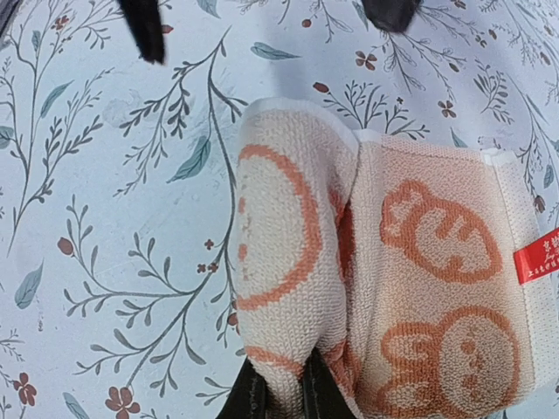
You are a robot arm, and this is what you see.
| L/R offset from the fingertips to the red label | 4 in right |
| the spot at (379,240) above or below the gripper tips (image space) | above |
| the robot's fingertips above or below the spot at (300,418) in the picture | above |
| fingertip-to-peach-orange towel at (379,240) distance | 2 in |
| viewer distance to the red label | 4 in |
